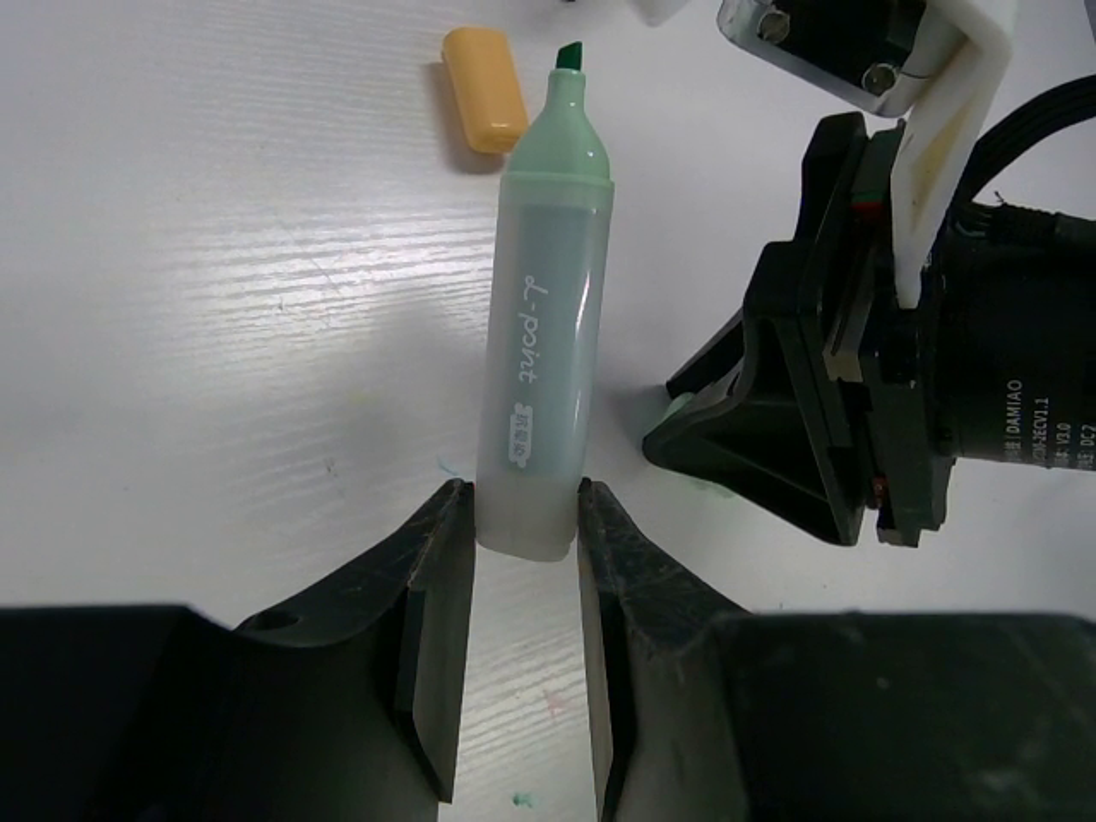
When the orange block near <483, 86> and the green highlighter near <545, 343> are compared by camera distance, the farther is the orange block.
